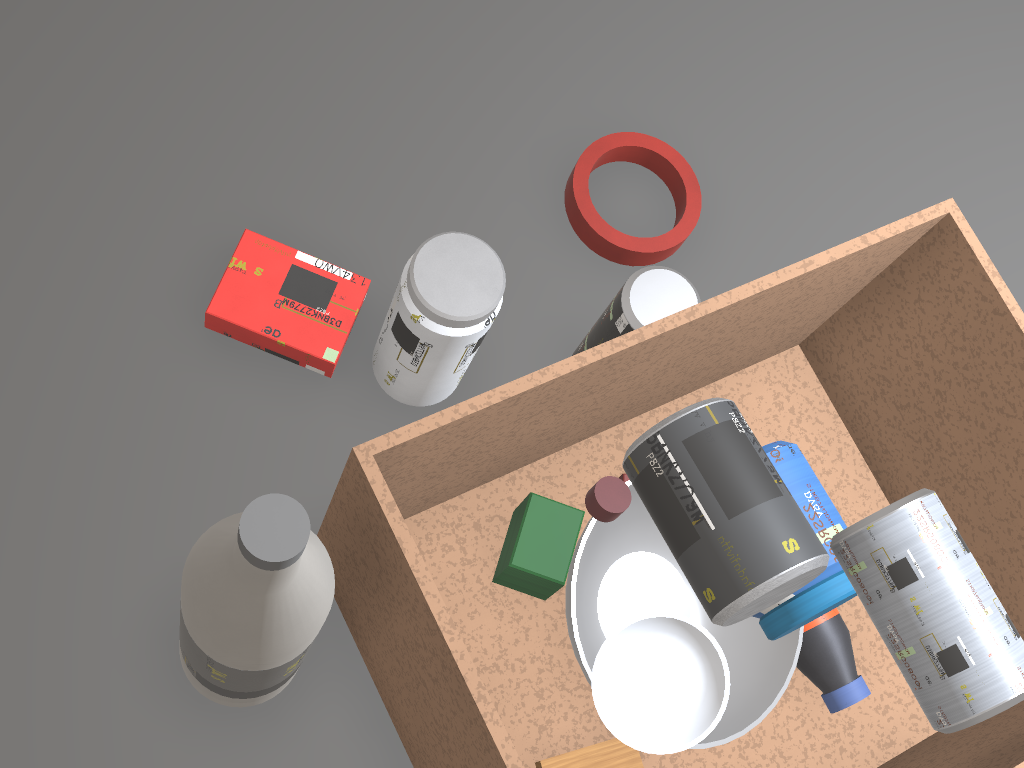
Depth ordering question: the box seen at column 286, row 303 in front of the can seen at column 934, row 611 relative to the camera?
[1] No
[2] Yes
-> [1]
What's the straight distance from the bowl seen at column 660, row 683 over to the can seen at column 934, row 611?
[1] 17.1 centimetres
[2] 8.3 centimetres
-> [1]
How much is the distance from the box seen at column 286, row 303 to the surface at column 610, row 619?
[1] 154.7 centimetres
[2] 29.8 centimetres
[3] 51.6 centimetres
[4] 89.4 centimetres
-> [2]
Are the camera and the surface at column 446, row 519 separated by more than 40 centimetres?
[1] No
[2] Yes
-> [2]
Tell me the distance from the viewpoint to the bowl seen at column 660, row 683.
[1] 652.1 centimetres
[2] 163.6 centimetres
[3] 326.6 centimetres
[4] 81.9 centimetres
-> [4]
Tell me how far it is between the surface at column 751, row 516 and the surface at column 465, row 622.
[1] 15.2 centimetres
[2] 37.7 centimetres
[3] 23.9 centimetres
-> [3]
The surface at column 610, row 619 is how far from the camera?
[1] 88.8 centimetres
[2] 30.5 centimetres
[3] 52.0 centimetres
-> [1]
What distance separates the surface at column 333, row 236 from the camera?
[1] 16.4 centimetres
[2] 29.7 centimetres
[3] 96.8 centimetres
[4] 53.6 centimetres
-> [3]
